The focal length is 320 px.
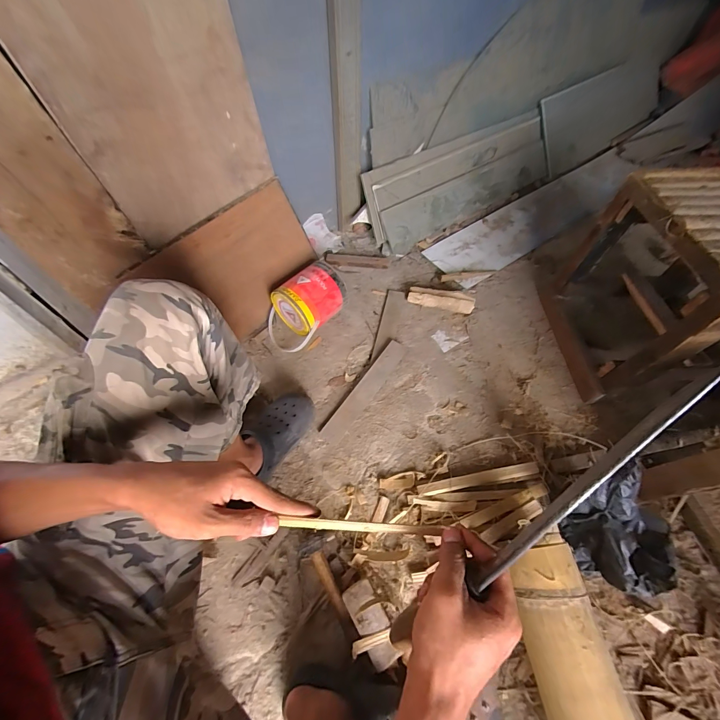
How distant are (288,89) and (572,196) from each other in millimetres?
1195

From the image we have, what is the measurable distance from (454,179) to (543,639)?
1.282 m

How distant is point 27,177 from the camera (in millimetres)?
535

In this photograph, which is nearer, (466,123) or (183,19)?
(183,19)

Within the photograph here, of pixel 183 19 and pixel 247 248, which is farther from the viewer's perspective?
pixel 247 248

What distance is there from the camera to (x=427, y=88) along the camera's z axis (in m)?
1.010

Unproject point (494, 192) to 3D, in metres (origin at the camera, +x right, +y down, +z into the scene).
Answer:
(0.537, -0.670, 1.285)

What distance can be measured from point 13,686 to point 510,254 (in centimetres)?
134.9

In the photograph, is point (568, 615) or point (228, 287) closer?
point (568, 615)

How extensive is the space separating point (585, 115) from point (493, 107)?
578 mm

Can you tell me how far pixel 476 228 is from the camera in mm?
1212

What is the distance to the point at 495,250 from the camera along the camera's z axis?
1144 millimetres

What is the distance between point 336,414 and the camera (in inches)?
31.36

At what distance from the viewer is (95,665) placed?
11.71 inches

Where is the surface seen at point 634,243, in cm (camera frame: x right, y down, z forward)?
(102.4, -43.5, 119.8)

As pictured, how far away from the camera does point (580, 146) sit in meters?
1.459

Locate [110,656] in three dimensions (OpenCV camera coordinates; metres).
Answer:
(-0.246, 0.293, 0.318)

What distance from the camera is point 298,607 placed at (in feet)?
2.078

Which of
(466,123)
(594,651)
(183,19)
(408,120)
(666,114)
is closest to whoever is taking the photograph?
(594,651)

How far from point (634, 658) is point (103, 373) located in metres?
0.942

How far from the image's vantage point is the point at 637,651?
0.570 metres

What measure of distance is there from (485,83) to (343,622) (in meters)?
1.628

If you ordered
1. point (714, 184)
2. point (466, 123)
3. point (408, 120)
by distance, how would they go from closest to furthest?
1. point (714, 184)
2. point (408, 120)
3. point (466, 123)
